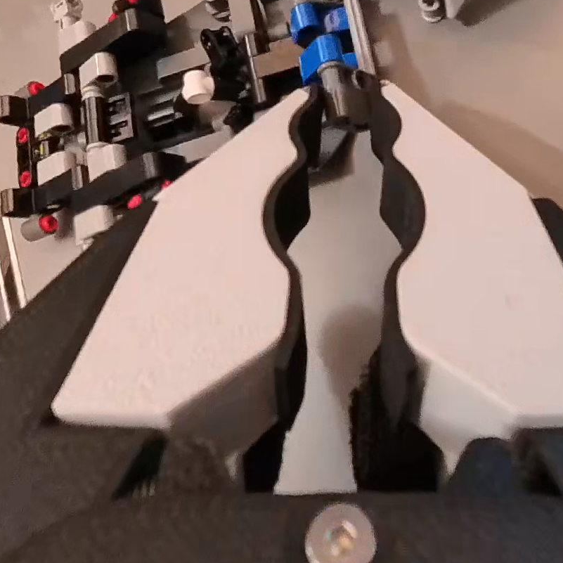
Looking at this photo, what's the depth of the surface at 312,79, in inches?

I'd estimate 5.6 in.

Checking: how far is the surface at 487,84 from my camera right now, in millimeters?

Depth: 156 mm.

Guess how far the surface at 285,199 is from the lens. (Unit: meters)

The surface at 285,199 sits about 0.100 m away.

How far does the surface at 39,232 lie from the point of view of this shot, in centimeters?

I'd say 19.9 cm.

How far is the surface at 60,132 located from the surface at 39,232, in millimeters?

34 mm or so.

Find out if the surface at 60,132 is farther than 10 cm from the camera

Yes

